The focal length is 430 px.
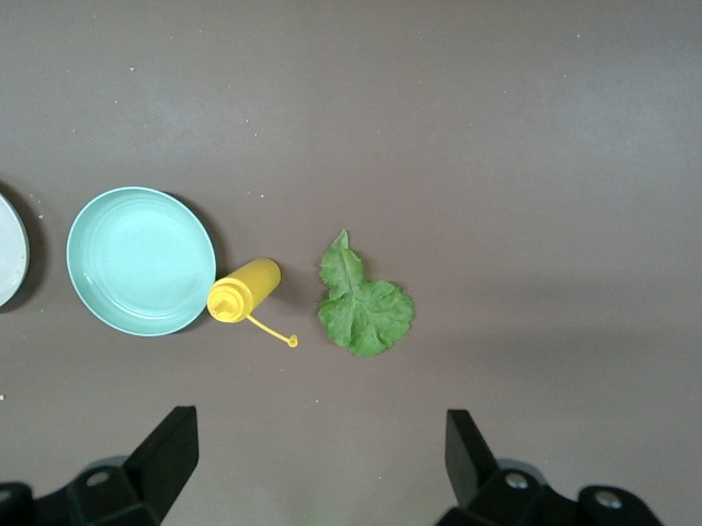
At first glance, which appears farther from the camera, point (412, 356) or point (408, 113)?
point (412, 356)

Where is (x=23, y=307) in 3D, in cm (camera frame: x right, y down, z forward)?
(-46.8, 6.0, 59.5)

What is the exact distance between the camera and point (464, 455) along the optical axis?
122 millimetres

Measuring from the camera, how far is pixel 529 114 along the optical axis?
0.514 m

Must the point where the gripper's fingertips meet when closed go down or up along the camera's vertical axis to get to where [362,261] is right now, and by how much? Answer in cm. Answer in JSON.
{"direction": "up", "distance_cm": 6.4}

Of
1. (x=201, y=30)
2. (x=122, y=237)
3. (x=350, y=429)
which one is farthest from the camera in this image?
(x=350, y=429)

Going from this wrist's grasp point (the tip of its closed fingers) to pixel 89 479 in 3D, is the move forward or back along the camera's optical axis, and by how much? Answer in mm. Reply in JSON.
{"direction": "back", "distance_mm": 60}

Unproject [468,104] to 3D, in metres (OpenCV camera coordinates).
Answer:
(0.140, -0.195, 0.515)

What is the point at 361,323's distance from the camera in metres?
0.566

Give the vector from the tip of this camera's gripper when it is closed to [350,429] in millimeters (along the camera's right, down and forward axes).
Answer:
(6, 176, 444)

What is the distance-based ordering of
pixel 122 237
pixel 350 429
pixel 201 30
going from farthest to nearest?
pixel 350 429 > pixel 122 237 > pixel 201 30

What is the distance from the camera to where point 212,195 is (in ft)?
1.810

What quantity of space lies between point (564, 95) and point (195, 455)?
0.547m

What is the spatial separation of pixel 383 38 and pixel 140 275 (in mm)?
437

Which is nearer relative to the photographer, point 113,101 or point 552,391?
point 113,101

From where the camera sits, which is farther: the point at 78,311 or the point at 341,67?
the point at 78,311

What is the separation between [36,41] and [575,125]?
0.674 meters

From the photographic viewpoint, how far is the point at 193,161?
544 millimetres

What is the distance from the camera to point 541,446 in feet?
1.964

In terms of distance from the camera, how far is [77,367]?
0.610 meters

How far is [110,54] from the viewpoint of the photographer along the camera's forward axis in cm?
52.3

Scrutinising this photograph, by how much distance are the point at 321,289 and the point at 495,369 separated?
261 mm

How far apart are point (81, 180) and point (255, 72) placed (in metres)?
0.271

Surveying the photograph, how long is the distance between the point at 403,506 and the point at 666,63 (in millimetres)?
682

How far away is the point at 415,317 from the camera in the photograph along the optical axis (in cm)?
57.1

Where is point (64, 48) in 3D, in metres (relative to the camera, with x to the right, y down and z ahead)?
(-0.361, -0.270, 0.525)

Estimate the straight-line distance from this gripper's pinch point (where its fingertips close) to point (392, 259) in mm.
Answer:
404
